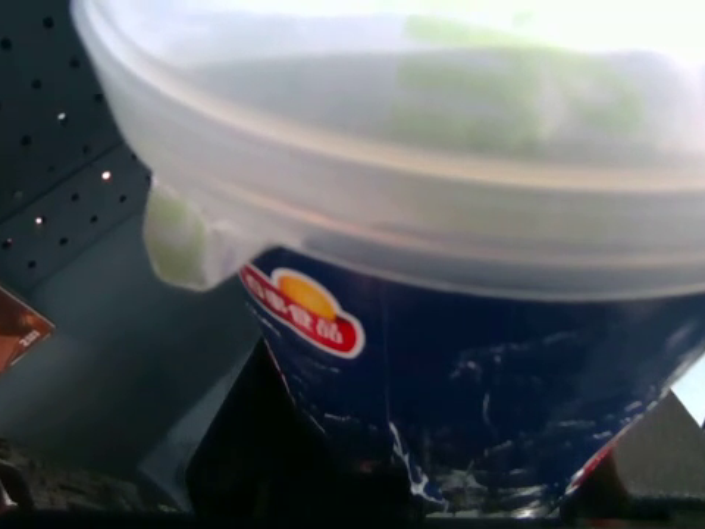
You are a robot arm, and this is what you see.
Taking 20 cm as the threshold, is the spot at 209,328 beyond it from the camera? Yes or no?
yes
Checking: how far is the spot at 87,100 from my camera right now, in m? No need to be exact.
0.32 m
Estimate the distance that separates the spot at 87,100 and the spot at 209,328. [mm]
163 mm
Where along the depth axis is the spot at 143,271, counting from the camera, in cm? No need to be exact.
35 cm
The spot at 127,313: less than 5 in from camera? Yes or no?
no
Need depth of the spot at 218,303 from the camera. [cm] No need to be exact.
33 cm
